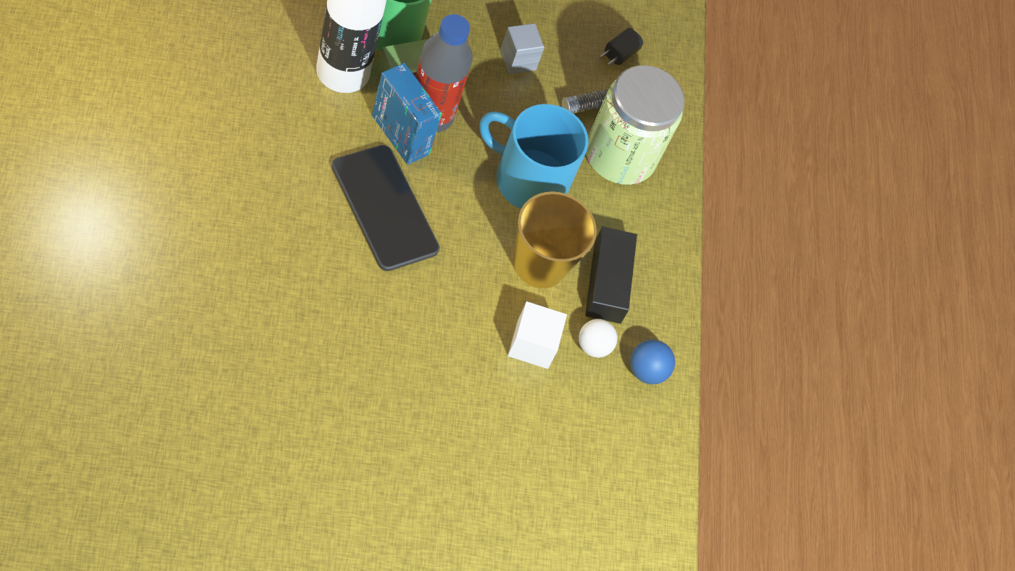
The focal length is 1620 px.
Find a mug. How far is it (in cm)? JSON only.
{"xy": [542, 144], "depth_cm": 178.4}
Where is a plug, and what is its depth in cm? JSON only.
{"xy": [623, 46], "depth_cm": 186.0}
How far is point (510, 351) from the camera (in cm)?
166.4
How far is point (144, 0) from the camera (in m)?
1.789
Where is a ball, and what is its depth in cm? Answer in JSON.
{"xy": [597, 338], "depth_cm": 166.1}
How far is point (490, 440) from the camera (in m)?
1.625
